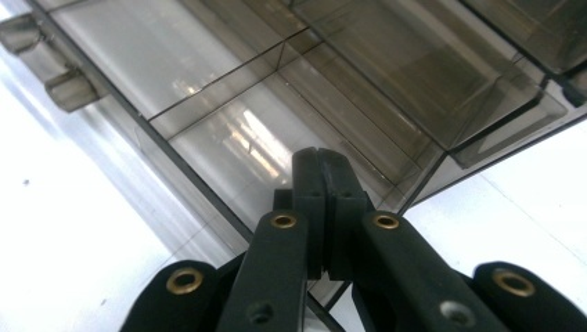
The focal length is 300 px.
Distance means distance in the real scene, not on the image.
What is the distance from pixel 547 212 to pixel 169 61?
19.9 centimetres

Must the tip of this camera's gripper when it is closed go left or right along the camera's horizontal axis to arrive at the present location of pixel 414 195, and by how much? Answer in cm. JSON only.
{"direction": "right", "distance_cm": 3.7}

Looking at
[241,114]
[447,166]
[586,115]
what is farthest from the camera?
[241,114]

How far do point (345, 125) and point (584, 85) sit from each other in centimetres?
7.7

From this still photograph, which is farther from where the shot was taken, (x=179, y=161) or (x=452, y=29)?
(x=179, y=161)

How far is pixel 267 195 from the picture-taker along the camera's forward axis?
112 millimetres

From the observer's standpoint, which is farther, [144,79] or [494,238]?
[494,238]

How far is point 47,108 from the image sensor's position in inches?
3.97

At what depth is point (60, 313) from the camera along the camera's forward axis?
0.260 feet

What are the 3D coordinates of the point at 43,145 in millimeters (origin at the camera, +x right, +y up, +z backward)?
(-80, 6, -95)

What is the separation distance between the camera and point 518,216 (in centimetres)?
14.8

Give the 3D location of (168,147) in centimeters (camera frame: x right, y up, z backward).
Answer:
(-4.5, 0.7, -10.8)

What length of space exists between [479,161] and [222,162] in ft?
0.28

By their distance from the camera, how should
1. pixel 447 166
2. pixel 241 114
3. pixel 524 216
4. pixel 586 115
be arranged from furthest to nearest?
1. pixel 524 216
2. pixel 241 114
3. pixel 447 166
4. pixel 586 115

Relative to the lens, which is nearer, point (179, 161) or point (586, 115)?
point (586, 115)

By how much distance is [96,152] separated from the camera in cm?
10.0

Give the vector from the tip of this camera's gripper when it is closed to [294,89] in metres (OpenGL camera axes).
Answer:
(-0.008, 0.041, -0.024)

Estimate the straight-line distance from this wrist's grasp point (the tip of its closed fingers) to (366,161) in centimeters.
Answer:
2.7

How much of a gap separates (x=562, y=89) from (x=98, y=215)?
0.13m

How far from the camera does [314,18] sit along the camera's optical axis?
0.330 ft

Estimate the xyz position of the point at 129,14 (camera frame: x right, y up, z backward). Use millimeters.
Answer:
(-70, 65, -128)

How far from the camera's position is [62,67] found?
0.11 metres

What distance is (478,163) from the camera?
9.1cm

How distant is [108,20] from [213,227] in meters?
0.10

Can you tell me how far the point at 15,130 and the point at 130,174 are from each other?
0.122 feet

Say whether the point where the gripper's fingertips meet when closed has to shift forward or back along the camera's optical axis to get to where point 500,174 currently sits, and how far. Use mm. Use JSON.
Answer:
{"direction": "forward", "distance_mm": 45}

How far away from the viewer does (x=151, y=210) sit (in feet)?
0.32
